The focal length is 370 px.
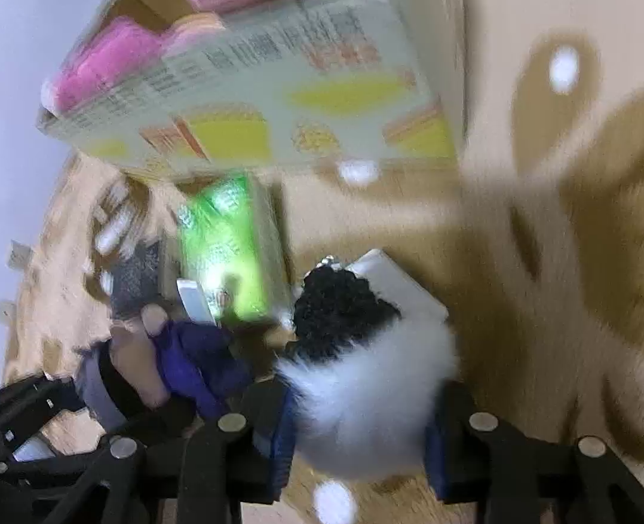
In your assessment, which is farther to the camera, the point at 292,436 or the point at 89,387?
the point at 89,387

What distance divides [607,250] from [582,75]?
100mm

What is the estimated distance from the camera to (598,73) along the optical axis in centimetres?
13.7

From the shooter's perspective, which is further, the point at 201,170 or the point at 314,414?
the point at 201,170

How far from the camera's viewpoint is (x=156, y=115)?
0.165 m

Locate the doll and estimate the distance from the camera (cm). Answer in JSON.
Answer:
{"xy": [168, 364], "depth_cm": 14.7}

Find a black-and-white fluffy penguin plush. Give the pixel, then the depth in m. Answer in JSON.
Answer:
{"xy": [365, 399], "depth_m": 0.100}

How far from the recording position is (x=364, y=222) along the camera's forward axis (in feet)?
0.602

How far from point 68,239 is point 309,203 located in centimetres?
32.6

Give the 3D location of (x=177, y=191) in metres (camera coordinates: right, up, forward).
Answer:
(-0.113, 0.054, 0.267)

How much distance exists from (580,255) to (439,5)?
12.5 centimetres

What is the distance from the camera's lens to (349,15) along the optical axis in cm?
9.0

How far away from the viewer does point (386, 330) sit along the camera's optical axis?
4.29 inches

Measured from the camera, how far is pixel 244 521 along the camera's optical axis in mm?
177

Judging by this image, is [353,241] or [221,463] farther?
[353,241]

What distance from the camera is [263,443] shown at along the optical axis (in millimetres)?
78

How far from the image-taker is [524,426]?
125 mm

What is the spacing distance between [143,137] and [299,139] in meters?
0.098

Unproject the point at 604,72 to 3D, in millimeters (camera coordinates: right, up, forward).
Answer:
(150, 103, 135)
